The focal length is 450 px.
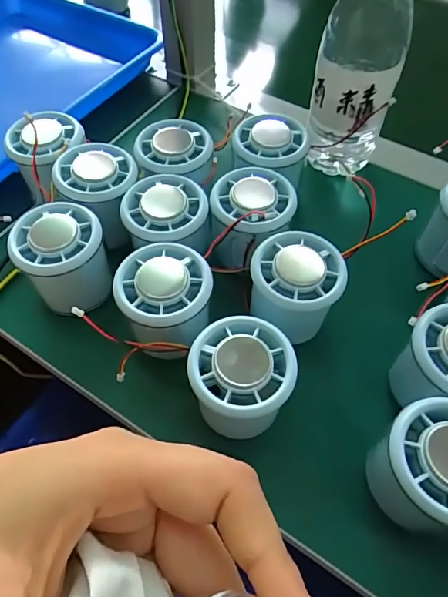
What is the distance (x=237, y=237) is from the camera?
291 millimetres

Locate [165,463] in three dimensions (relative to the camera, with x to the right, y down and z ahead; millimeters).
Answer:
(-17, 48, 132)

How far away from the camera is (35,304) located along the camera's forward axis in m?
0.31

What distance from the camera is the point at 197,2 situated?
0.50 metres

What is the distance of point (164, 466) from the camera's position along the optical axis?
0.431 ft

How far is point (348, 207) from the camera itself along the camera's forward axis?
0.38 meters

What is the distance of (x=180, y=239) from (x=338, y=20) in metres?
0.19

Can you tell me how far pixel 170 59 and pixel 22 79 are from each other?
228 millimetres

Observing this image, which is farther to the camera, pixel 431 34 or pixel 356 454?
pixel 431 34

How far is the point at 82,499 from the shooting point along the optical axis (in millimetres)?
125

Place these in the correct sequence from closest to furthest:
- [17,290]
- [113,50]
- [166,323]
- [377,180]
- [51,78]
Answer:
[166,323] < [17,290] < [377,180] < [113,50] < [51,78]

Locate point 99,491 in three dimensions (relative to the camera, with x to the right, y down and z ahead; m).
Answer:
(-0.035, 0.054, 0.126)

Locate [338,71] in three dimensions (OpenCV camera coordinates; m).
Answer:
(0.081, -0.160, 0.310)

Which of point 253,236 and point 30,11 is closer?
point 253,236

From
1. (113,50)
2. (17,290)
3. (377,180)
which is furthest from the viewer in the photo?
(113,50)

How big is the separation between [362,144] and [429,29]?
1.132 feet

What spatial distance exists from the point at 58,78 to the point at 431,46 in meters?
0.49

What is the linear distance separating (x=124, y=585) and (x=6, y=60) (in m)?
0.60

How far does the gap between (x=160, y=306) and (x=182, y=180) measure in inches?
3.83

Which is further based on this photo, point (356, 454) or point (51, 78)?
point (51, 78)

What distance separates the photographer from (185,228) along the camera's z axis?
27.9 cm

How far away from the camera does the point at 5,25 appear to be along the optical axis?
0.51 meters

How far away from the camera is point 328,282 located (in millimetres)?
269
